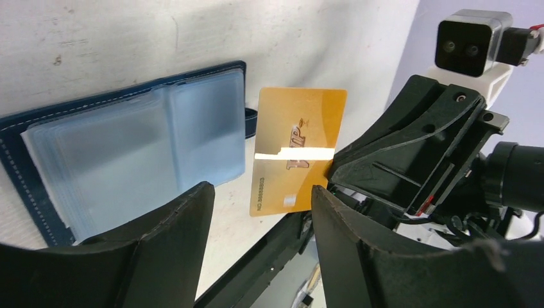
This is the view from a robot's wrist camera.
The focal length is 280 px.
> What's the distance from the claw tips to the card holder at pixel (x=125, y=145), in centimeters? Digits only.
8.1
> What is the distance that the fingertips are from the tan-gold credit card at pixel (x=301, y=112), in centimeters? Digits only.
5.0
